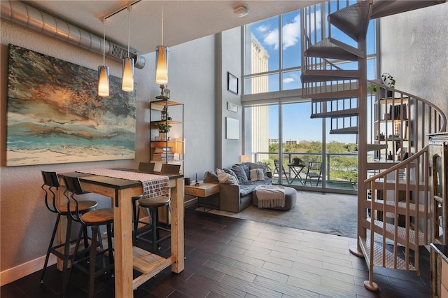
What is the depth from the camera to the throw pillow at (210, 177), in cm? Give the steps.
Opposite edges: (203, 180), (218, 180)
Real size across the line of sight ≈ 31.0 cm
Apparent size = 218 - 203 = 15 px
Focal length ≈ 200 px
Depth = focal length × real size / apparent size = 200 × 31.0 / 15 = 413.3 cm
